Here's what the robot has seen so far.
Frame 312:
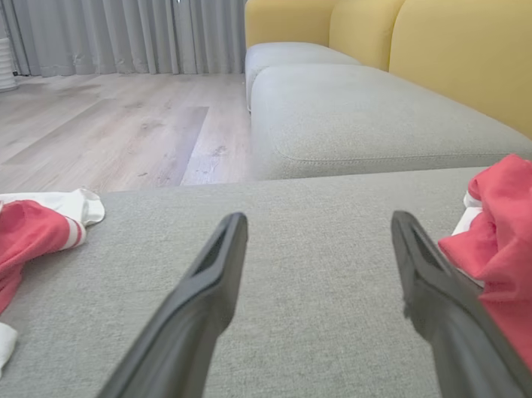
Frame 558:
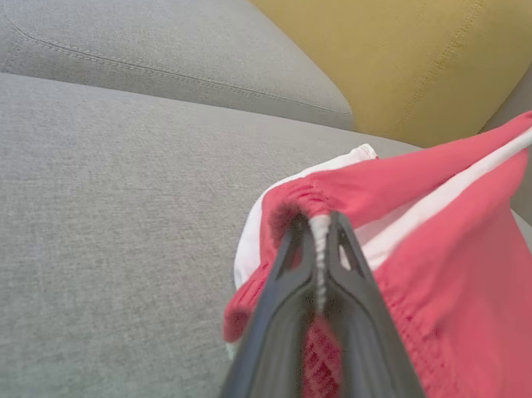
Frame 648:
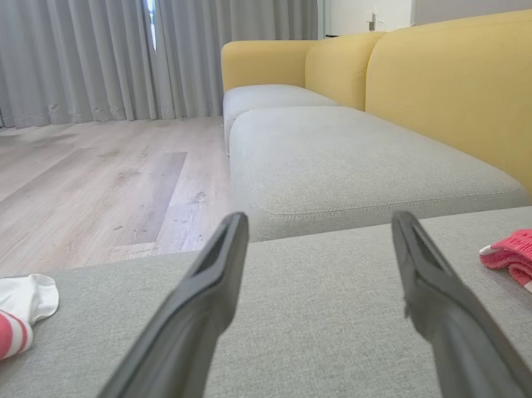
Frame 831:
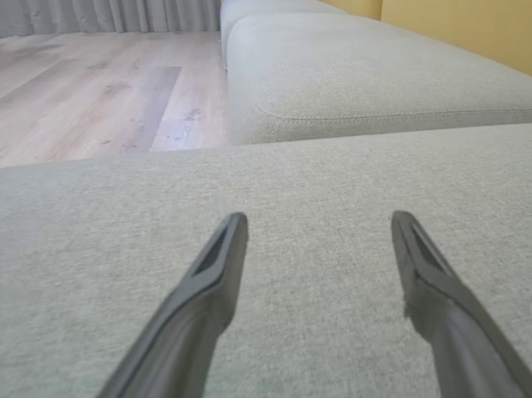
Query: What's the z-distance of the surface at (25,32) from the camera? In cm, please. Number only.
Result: 324
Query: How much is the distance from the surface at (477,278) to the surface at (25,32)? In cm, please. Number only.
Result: 398
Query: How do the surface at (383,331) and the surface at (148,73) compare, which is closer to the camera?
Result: surface at (383,331)
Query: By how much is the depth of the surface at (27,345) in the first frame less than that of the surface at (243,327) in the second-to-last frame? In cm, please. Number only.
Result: 5
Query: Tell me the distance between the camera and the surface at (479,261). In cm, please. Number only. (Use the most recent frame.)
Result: 16
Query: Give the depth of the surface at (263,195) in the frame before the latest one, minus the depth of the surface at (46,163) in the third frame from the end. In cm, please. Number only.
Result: 47
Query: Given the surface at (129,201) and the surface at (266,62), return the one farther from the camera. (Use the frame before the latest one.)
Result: surface at (266,62)
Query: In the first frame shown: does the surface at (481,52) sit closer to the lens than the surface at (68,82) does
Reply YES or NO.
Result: YES
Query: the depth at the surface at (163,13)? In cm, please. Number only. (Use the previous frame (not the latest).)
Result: 334
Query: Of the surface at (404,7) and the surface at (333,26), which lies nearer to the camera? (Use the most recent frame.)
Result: surface at (333,26)
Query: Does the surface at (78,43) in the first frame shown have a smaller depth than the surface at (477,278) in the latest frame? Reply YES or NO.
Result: NO
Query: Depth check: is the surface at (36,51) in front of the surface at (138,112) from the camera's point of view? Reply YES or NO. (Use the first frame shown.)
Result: NO
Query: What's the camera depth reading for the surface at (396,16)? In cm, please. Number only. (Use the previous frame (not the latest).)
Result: 187
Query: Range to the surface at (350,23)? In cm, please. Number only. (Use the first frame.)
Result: 211
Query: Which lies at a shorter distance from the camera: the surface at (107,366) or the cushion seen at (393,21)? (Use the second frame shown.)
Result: surface at (107,366)
